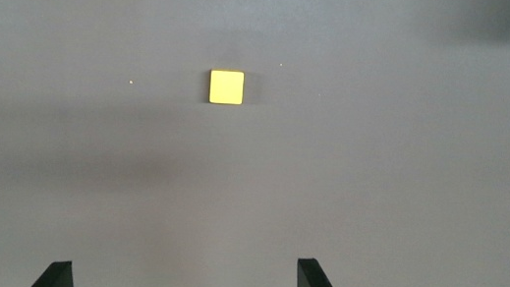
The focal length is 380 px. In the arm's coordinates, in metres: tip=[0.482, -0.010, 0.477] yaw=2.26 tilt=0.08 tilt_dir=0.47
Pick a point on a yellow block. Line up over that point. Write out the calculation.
Yellow block: at (226, 83)
Spot straight below the gripper: (206, 106)
Offset right in the image ≈ 0.033 m
Offset up in the image ≈ 0.043 m
Image right, in the arm's axes = (cos(yaw), sin(yaw)) = (cos(2.26), sin(2.26)) = (-0.636, 0.772)
Image up, in the arm's axes = (-sin(yaw), cos(yaw)) = (-0.772, -0.636)
Move = offset right × image right + offset up × image up = 0.033 × (-0.636, 0.772) + 0.043 × (-0.772, -0.636) = (-0.054, -0.002) m
New position = tip + move = (0.482, -0.010) + (-0.054, -0.002) = (0.428, -0.012) m
Length of the move = √((-0.054)² + (-0.002)²) = 0.054 m
Lined up already (within 0.02 m)? 0.054 ≥ 0.02, so no
